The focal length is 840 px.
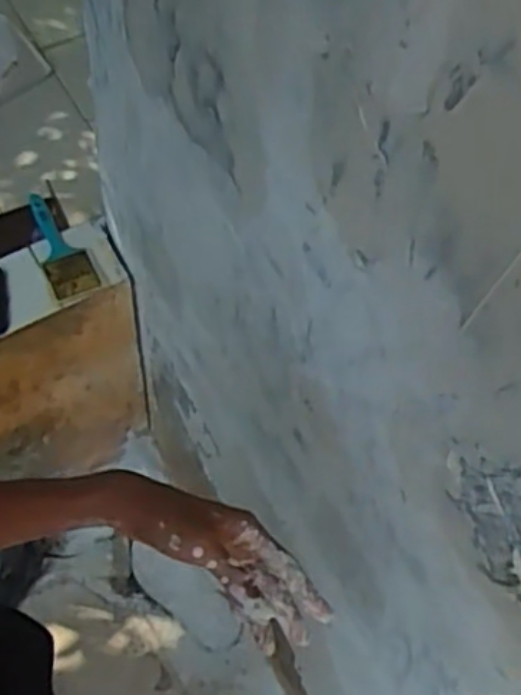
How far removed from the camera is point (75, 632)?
1545 mm

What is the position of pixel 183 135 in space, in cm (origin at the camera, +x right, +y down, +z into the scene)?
(-7.4, -20.6, 81.8)

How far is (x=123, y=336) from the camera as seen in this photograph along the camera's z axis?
1356mm

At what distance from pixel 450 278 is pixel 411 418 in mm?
155

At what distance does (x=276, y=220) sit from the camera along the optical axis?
70.4cm

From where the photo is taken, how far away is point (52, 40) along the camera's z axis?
2.554 meters

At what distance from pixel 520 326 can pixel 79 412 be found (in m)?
1.094

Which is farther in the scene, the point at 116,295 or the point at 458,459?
the point at 116,295

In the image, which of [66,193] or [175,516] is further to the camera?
[66,193]

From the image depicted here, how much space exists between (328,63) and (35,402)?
3.141 feet

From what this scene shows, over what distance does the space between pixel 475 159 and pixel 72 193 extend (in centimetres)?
170.7

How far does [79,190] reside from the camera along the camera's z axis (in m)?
2.050

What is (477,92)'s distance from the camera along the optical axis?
0.423 m

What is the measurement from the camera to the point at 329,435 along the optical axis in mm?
808

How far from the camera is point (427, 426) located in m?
0.613

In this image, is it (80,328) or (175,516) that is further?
(80,328)

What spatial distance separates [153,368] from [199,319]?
1.144ft

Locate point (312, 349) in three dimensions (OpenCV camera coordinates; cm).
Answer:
(4.6, 0.2, 75.4)

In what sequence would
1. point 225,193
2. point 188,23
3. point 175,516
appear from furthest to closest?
point 225,193 → point 188,23 → point 175,516

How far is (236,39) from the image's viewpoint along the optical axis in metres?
0.633

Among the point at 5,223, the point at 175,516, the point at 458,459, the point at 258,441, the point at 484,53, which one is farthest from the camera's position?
the point at 5,223

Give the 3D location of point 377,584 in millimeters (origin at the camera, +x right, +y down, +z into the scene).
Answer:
(119, 242, 860)

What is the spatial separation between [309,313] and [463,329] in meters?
0.221
